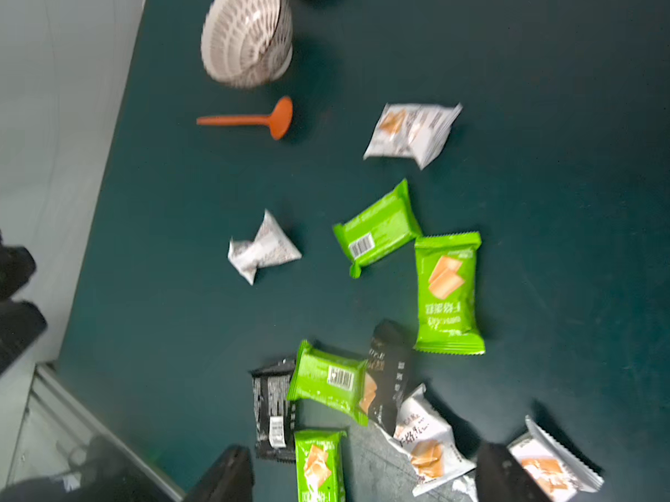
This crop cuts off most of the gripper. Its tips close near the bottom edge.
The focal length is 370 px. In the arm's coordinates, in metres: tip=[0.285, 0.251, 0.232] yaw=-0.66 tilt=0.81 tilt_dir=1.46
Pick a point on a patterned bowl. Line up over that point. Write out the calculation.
Patterned bowl: at (246, 39)
Where the gripper would land: (494, 387)
Gap right in the picture ≈ -0.224 m
Gap up in the picture ≈ 0.331 m
Picture right, in the arm's axes = (cos(yaw), sin(yaw)) = (cos(-0.66), sin(-0.66)) = (0.790, -0.613)
Picture up, in the arm's axes = (-sin(yaw), cos(yaw)) = (0.613, 0.790)
Move = gap right · picture right + gap up · picture up = -0.224 · (0.790, -0.613) + 0.331 · (0.613, 0.790) = (0.026, 0.399) m
Target = tip + move = (0.285, 0.251) + (0.026, 0.399) = (0.311, 0.650) m
Distance to move = √(0.026² + 0.399²) = 0.400 m
Lined up already (within 0.02 m)? 0.400 ≥ 0.02, so no
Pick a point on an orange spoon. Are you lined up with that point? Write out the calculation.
Orange spoon: at (279, 118)
Where the gripper would land: (494, 387)
Gap right in the picture ≈ -0.205 m
Gap up in the picture ≈ 0.258 m
Picture right, in the arm's axes = (cos(yaw), sin(yaw)) = (cos(-0.66), sin(-0.66)) = (0.790, -0.613)
Picture up, in the arm's axes = (-sin(yaw), cos(yaw)) = (0.613, 0.790)
Move = gap right · picture right + gap up · picture up = -0.205 · (0.790, -0.613) + 0.258 · (0.613, 0.790) = (-0.004, 0.329) m
Target = tip + move = (0.285, 0.251) + (-0.004, 0.329) = (0.281, 0.580) m
Distance to move = √((-0.004)² + 0.329²) = 0.329 m
Lined up (within 0.02 m)? 0.329 ≥ 0.02, so no
